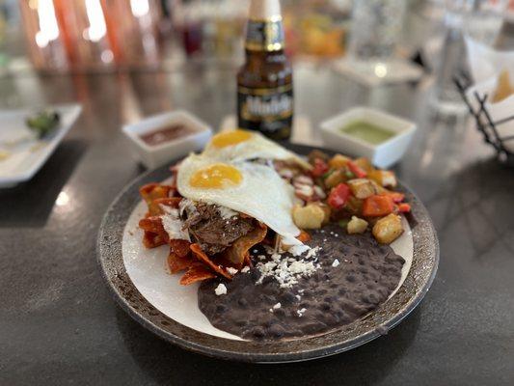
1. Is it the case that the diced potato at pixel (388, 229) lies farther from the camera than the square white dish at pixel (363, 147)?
Nope
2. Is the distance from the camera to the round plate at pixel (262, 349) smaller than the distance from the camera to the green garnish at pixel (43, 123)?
Yep
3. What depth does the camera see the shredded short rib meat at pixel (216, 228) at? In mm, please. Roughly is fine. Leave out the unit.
607
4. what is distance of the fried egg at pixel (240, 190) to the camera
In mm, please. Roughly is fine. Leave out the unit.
633
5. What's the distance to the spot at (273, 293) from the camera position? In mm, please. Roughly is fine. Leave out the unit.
573
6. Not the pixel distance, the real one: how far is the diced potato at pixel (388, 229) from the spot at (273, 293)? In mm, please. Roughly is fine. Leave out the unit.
119
